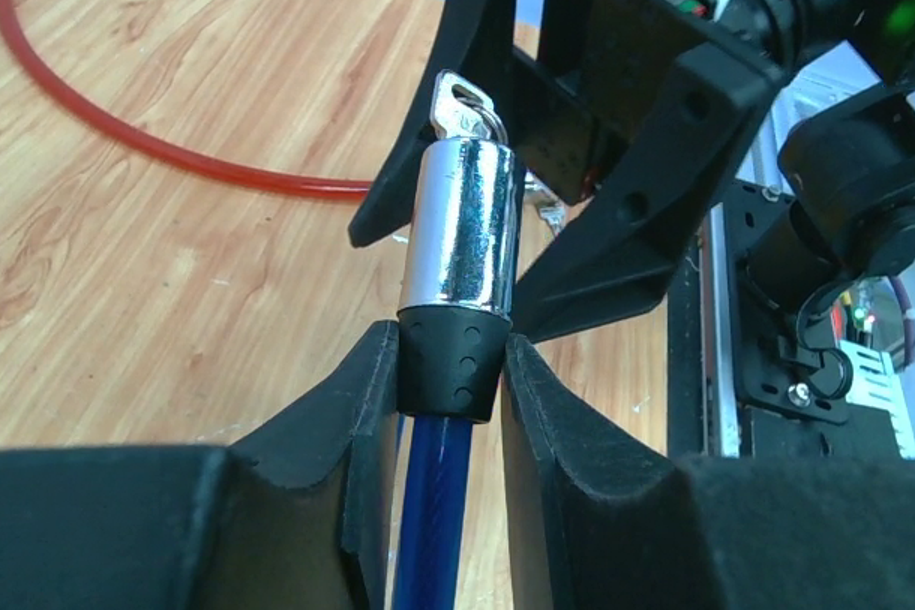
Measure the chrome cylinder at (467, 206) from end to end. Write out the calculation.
True span ≈ 3.7 cm
Edges: (455, 305), (476, 139)
Apparent span = √((476 − 455)² + (305 − 139)²) = 167 px
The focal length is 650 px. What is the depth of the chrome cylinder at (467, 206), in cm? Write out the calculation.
Depth = focal length × true span / apparent span = 650 × 3.7 / 167 = 14.4 cm
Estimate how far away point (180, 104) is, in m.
0.448
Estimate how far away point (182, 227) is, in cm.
38.7
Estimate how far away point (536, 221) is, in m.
0.450
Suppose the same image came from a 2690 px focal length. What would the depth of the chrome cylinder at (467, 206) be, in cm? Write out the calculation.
Depth = focal length × true span / apparent span = 2690 × 3.7 / 167 = 59.6 cm
